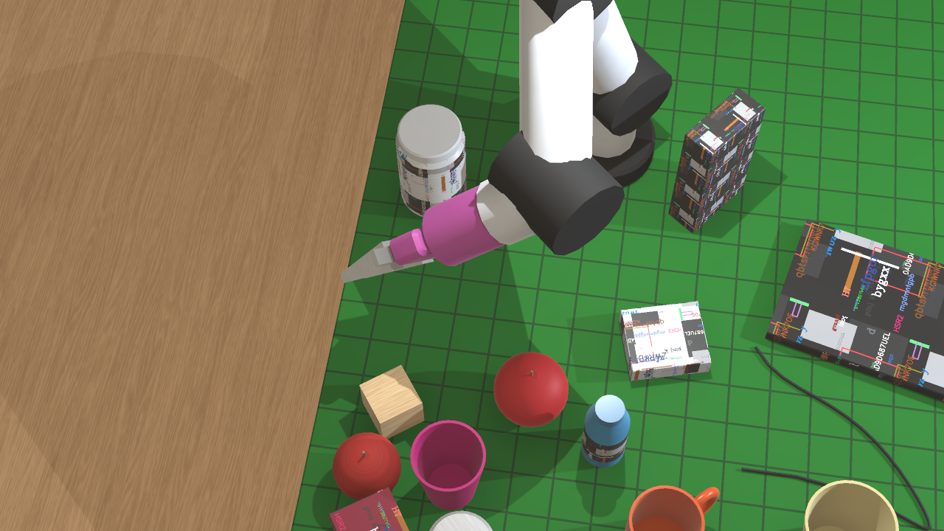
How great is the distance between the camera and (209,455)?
2.414 m

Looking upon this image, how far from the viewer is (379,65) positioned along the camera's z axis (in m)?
2.797

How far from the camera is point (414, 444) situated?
1.421m

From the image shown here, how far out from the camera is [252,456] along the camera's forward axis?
7.916 ft

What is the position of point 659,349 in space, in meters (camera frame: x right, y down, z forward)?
(0.204, 0.092, 1.539)

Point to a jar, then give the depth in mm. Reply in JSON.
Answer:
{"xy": [430, 157], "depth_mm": 1536}

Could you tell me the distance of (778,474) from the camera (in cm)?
149.3

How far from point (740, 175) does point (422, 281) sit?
382mm

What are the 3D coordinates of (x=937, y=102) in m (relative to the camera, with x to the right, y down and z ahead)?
(0.564, -0.197, 1.718)

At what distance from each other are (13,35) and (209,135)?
481 mm

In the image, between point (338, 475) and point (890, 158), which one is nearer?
point (338, 475)

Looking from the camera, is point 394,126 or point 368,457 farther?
point 394,126

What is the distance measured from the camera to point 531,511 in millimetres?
1481

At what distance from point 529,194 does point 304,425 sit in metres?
1.223

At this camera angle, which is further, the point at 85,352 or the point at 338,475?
the point at 85,352

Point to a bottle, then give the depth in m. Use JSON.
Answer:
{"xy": [605, 431], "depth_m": 1.430}

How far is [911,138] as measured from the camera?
1.694 metres

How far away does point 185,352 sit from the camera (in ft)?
8.225

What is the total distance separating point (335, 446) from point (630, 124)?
476mm
